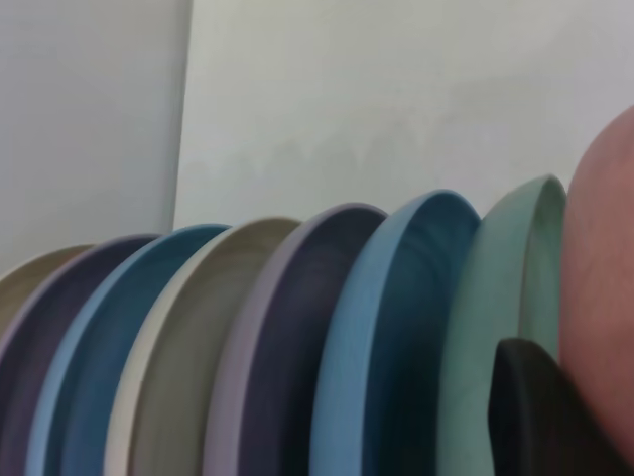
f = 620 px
Query: Which is farther out, point column 403, row 279 or point column 320, row 169? Tell me briefly.
Result: Point column 320, row 169 is the more distant one.
Query: Estimate depth: point column 54, row 222. Give it in metres. Tell me briefly.
Result: Roughly 0.450 m from the viewpoint.
Query: Point column 356, row 39 and point column 430, row 239: which is further from the camera? Tell me briefly.
Result: Point column 356, row 39 is further.
Query: Report the depth value at point column 315, row 156. Give it in metres. Tell me briefly.
Result: It's 0.427 m away.
Query: Camera-to-point column 199, row 90 range (metres)? Tell me briefly.
Result: Close to 0.490 m.
